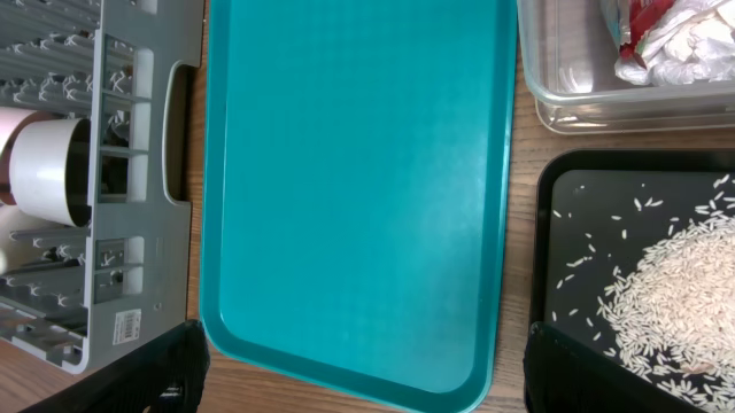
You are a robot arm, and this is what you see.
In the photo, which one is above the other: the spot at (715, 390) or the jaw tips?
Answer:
the jaw tips
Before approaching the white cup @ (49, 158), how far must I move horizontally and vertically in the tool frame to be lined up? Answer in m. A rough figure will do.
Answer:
left 0.30 meters, down 0.03 meters
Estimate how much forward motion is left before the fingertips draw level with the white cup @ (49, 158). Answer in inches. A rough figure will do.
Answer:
10 inches
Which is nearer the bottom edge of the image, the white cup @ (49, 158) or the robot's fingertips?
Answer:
the robot's fingertips
